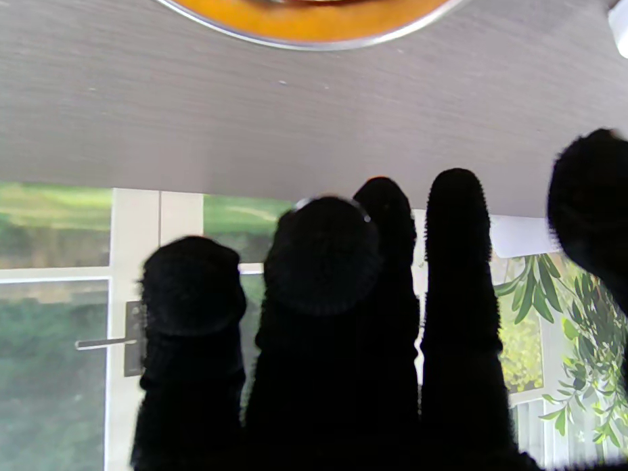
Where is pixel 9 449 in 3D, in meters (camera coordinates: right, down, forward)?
(-0.259, 0.183, 0.335)

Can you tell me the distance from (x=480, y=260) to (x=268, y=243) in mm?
363

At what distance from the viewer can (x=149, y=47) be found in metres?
0.17

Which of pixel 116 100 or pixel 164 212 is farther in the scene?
pixel 164 212

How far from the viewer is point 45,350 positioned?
35.0 cm

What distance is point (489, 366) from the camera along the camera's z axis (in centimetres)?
8.5

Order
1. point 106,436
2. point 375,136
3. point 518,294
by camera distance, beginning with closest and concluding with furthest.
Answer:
point 375,136 < point 106,436 < point 518,294

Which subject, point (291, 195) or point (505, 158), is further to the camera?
point (291, 195)

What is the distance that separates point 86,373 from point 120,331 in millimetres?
45

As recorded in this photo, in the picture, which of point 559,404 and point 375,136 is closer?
point 375,136

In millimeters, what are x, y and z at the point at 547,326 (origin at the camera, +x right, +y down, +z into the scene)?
(411, 160, 619)

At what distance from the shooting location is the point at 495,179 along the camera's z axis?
1.223 ft

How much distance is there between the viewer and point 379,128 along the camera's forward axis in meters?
0.25

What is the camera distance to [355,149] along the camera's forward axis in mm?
286

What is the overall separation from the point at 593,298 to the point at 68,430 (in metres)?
0.85

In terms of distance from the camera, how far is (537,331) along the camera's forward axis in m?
0.61

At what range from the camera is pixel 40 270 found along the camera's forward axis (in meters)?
0.36

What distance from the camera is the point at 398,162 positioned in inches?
12.42

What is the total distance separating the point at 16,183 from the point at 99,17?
0.28 meters

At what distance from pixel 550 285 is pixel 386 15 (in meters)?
0.67

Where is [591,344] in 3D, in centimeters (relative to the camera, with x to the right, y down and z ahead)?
(52.8, 20.8, 66.1)

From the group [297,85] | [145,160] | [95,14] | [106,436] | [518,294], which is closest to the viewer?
[95,14]
